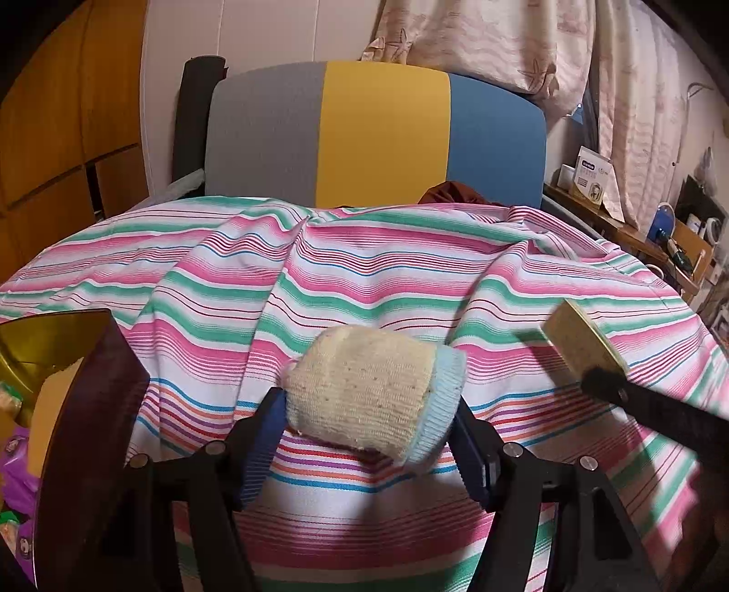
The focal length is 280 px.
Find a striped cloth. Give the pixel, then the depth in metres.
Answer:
(365,273), 0.249 metres

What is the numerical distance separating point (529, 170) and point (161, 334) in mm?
1014

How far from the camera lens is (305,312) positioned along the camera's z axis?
0.606 feet

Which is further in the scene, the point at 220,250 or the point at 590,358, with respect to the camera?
the point at 220,250

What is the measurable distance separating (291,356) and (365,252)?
15.7cm

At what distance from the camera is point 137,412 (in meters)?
0.113

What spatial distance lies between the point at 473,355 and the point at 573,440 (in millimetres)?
89

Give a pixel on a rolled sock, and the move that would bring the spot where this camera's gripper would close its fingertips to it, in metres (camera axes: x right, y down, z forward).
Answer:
(372, 392), offset (0.004, -0.008, -0.033)

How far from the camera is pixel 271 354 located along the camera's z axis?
145 millimetres

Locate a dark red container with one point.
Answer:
(87, 433)

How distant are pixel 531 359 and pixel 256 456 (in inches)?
7.17

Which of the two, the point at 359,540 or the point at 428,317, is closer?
the point at 359,540

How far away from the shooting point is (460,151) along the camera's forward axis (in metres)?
0.688

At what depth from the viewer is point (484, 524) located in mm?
89

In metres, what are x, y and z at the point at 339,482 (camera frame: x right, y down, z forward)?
(-0.010, 0.073, 0.110)

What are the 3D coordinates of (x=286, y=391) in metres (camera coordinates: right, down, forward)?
(-0.032, 0.031, 0.112)

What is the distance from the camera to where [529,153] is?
681 mm

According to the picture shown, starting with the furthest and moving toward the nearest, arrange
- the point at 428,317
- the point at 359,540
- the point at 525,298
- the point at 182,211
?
the point at 182,211, the point at 525,298, the point at 428,317, the point at 359,540

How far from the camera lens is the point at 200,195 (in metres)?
0.729

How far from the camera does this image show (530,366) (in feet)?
0.546
